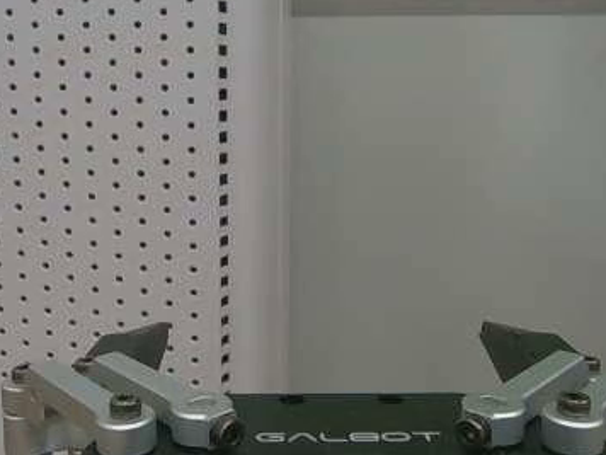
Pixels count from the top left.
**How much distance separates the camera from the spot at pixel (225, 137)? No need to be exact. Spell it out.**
Forty-five centimetres

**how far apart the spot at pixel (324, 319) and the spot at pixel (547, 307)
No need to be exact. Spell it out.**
Thirty-two centimetres

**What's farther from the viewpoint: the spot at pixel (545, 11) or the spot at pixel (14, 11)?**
The spot at pixel (545, 11)

